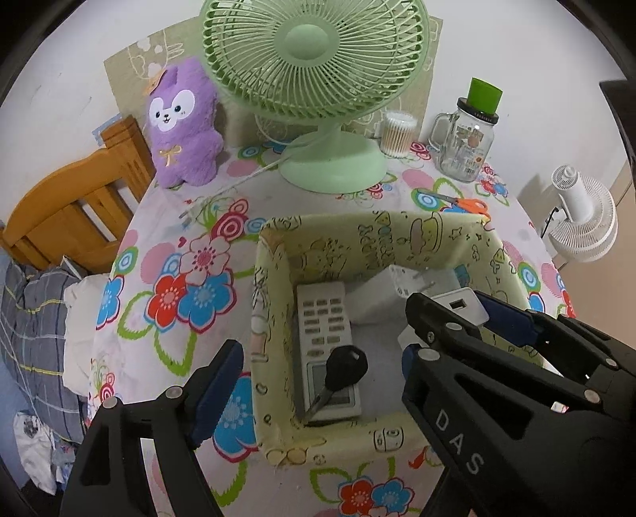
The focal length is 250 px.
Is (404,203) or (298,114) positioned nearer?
(298,114)

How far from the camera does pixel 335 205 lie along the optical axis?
0.314 meters

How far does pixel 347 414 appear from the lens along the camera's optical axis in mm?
167

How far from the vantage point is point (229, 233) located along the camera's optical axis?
29.4 cm

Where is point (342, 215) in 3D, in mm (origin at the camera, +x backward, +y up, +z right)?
(-173, 45, 16)

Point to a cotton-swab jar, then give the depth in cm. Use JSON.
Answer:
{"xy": [397, 133], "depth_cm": 34.1}

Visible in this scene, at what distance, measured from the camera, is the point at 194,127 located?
0.277 metres

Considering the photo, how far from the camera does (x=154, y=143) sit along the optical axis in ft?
0.914

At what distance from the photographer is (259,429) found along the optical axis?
102 mm

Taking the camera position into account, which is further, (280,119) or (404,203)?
(404,203)

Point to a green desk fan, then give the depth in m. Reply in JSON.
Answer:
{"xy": [318, 80], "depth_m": 0.162}

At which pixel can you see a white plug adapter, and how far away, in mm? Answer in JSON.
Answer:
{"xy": [381, 298], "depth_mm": 181}

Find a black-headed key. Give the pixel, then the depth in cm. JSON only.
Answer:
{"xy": [341, 372], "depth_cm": 17.6}

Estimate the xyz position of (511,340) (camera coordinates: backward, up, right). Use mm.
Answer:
(-101, -34, 105)

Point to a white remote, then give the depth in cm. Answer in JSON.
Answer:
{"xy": [324, 318], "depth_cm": 20.7}

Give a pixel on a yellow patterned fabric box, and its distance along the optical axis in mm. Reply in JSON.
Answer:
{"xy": [274, 254], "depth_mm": 173}

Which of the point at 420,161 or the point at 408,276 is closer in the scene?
the point at 408,276

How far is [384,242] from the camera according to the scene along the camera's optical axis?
194 millimetres

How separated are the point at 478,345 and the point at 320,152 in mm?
344

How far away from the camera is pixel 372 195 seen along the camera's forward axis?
327 mm

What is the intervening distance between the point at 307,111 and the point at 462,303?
0.220m

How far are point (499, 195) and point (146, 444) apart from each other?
63.9cm

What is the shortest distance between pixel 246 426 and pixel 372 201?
0.307m
